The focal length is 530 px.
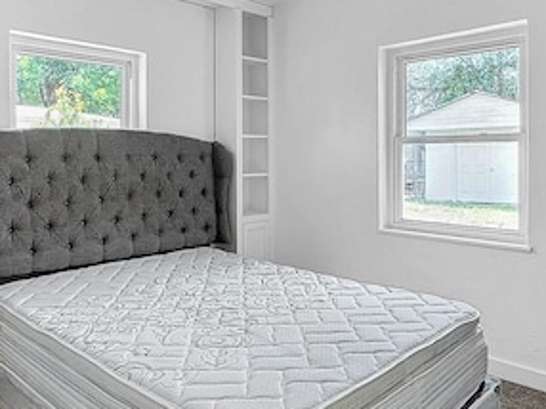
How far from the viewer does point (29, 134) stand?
8.99 feet

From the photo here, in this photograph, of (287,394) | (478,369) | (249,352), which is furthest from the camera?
(478,369)

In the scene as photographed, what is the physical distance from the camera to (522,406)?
266cm

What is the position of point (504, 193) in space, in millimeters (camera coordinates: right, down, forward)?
(1258, -71, 2970)

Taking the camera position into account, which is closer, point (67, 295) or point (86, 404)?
point (86, 404)

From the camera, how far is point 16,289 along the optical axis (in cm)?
249

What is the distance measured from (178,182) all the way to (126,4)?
46.6 inches

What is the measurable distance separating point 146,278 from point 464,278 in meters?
1.75

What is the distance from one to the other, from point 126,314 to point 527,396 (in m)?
1.99

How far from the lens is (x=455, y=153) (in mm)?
3162

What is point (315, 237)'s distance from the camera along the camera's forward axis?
3.81 metres

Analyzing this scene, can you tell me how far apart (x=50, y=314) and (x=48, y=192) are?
0.87 m

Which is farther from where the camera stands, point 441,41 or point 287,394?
point 441,41

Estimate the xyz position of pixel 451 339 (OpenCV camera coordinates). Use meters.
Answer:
(0.64, 0.48, 2.01)

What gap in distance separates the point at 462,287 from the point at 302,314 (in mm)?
1364

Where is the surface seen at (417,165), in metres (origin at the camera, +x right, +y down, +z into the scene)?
(0.89, -0.26, 3.34)

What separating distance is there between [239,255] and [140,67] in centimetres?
140

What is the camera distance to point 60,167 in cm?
286

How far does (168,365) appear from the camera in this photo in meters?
1.67

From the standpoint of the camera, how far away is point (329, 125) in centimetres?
364

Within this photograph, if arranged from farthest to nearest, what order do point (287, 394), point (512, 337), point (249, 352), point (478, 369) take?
point (512, 337), point (478, 369), point (249, 352), point (287, 394)

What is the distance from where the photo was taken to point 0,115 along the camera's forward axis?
278cm

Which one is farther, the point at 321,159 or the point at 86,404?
the point at 321,159
